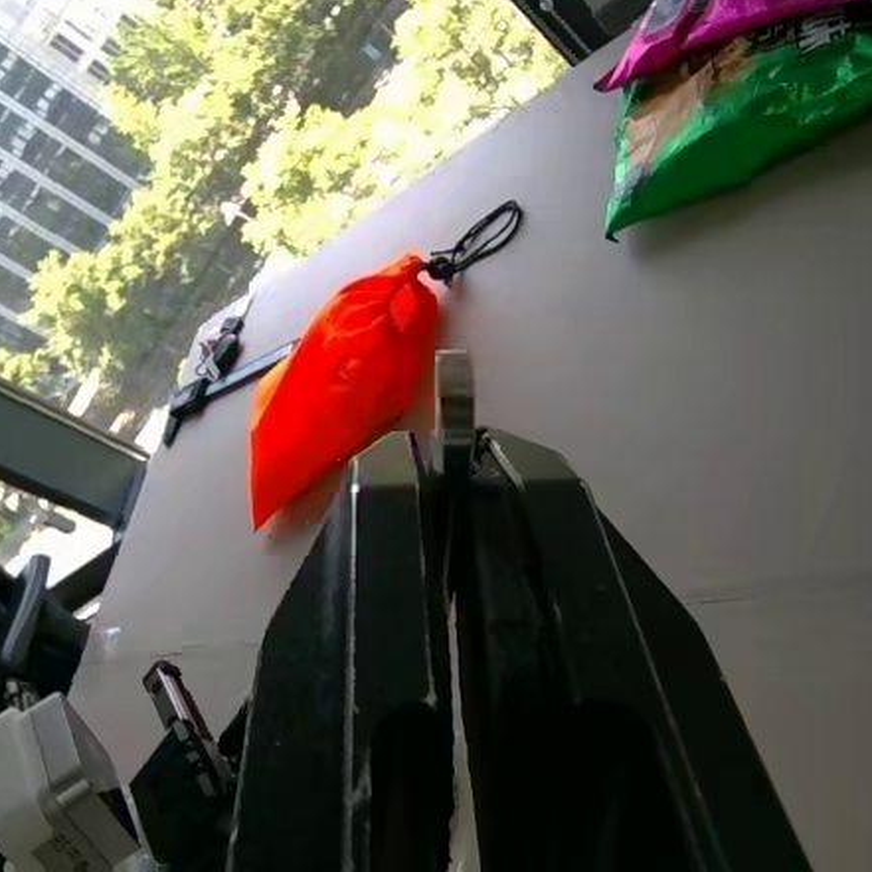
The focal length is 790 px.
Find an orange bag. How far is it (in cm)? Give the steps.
Pixel: (343, 388)
Opposite edges: (252, 485), (428, 287)
Apparent size = sqrt((428 - 252)^2 + (485 - 287)^2) = 265 px
Real size ≈ 18.3 cm
Distance from the camera = focal length * real size / apparent size = 790 * 18.3 / 265 = 54.6 cm
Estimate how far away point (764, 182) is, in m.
0.366
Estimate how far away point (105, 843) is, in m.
0.227
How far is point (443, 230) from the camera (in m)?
0.585
